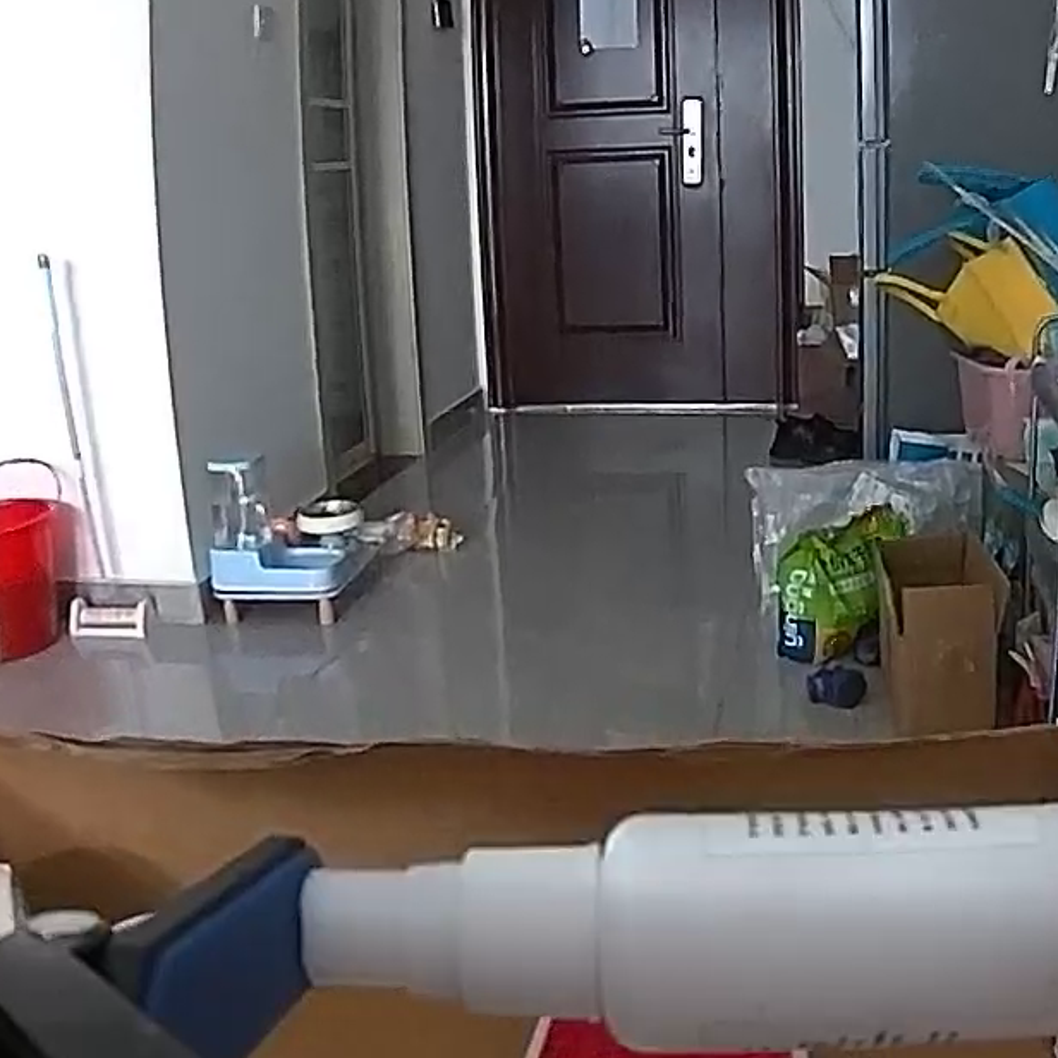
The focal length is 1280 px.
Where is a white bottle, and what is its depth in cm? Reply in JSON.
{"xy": [777, 930], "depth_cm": 12.2}
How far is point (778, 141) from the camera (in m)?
4.337
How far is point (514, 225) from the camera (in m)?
4.512
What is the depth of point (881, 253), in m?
2.726
